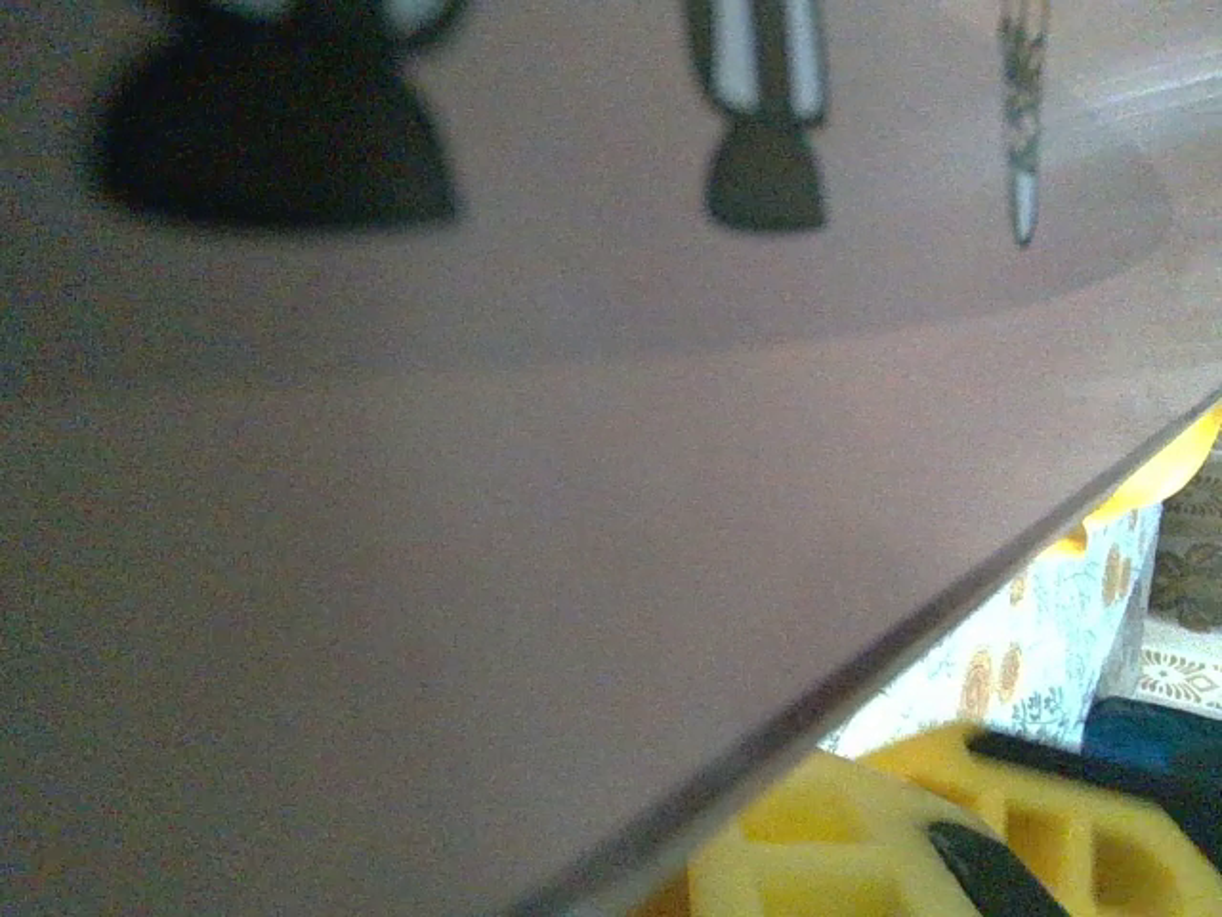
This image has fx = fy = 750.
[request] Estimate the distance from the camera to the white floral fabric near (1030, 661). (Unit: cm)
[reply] 33.8
